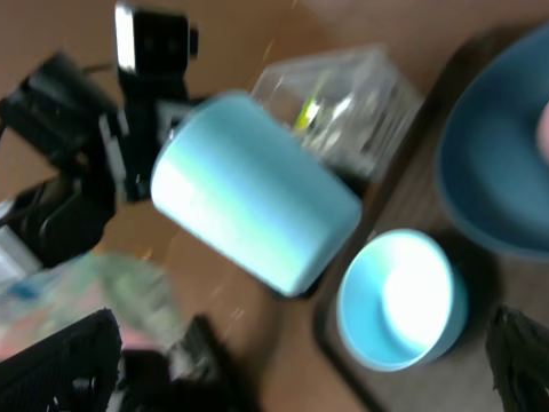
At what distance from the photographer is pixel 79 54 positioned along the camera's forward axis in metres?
0.82

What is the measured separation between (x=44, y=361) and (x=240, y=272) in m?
0.58

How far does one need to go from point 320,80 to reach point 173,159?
448 millimetres

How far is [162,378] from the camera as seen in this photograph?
0.47 meters

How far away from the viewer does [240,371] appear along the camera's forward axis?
0.54 m

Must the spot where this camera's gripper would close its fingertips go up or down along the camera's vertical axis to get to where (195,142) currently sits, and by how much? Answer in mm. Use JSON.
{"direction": "up", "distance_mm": 61}

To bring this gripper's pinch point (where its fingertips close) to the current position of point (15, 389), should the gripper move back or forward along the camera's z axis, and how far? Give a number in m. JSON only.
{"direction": "back", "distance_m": 0.030}

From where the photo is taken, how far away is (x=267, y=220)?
15.9 centimetres

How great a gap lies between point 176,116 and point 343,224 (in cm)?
13.6

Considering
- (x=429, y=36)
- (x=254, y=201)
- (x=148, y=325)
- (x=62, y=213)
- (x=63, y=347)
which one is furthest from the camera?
(x=148, y=325)

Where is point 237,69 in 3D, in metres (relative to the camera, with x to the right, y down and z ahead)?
(-0.094, -0.352, 0.961)

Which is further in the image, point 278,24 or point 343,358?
point 278,24

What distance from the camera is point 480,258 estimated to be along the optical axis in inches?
12.33

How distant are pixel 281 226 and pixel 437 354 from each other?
220 millimetres

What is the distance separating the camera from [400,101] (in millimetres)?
414

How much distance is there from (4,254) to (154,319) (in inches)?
32.56

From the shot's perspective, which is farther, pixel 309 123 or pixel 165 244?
pixel 165 244

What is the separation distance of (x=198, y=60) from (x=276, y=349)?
2.364 ft

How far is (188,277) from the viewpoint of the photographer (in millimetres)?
830

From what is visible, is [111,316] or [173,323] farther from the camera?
[173,323]

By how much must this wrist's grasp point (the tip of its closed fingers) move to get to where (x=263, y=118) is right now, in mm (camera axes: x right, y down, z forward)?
(-10, -76, 82)

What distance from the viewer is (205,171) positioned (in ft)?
0.52

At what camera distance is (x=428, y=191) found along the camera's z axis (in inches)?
15.20

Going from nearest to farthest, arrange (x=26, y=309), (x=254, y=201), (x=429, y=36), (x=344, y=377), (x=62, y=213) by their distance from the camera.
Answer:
(x=254, y=201), (x=62, y=213), (x=344, y=377), (x=429, y=36), (x=26, y=309)

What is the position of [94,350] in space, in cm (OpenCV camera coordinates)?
(-4.1, 3.3, 8.6)

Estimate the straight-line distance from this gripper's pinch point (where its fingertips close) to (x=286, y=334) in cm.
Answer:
41.7

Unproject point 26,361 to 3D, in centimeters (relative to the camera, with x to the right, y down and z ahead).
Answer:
(-4.5, 2.8, 6.9)
